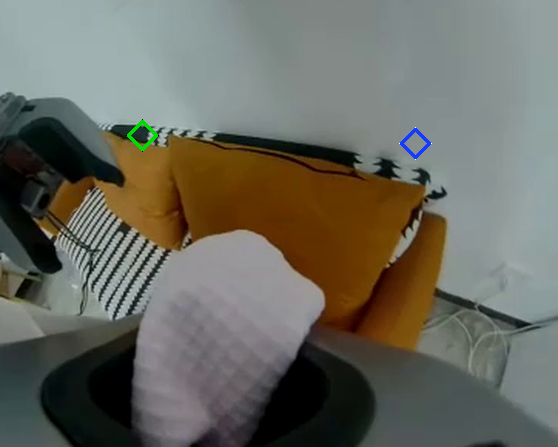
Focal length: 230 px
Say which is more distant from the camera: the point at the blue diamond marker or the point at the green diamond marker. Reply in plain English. The point at the green diamond marker, by depth.
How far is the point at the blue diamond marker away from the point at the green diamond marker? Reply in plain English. I'd say 31.8 inches.
